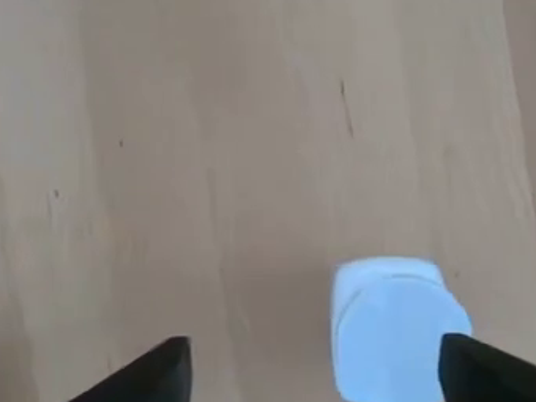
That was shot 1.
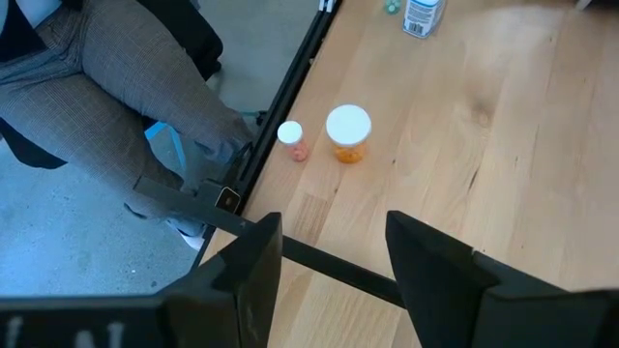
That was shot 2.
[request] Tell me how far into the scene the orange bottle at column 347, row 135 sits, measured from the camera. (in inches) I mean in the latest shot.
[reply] 12.3 inches
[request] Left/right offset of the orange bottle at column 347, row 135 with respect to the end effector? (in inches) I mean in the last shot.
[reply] 1.1 inches right
